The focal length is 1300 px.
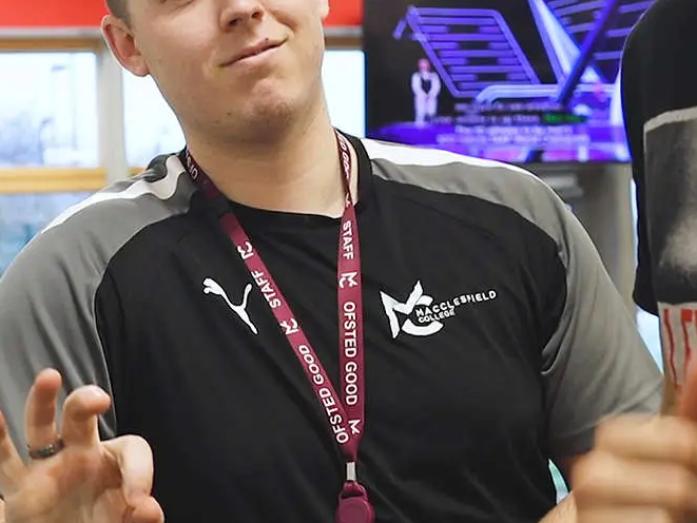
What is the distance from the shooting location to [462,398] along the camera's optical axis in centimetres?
161

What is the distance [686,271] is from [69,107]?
565cm

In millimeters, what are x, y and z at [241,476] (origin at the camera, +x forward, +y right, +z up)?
(1548, -126, -255)

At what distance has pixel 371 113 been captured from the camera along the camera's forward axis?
611 cm

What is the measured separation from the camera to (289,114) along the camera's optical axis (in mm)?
1677

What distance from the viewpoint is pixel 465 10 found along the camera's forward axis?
6188 millimetres

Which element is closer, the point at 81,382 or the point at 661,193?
the point at 661,193

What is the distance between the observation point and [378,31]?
6.12 metres

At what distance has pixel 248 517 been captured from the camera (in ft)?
5.06

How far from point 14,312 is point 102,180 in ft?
16.0

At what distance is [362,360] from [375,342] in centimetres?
3

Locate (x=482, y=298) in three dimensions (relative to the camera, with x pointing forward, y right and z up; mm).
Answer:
(1690, 175, -49)

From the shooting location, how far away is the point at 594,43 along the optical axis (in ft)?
20.4

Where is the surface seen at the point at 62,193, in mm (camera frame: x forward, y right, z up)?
(6368, -1392, 332)

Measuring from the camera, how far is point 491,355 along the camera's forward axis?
5.43ft

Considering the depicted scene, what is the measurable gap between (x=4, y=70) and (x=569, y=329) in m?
5.19

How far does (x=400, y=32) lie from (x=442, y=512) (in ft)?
15.6

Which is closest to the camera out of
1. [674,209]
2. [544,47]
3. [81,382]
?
[674,209]

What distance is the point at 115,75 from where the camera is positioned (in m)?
6.36

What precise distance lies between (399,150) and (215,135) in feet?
1.04

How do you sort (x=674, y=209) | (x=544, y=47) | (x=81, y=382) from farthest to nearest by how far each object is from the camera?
(x=544, y=47) → (x=81, y=382) → (x=674, y=209)

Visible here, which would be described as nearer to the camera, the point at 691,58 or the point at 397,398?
the point at 691,58

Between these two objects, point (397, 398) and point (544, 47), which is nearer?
point (397, 398)
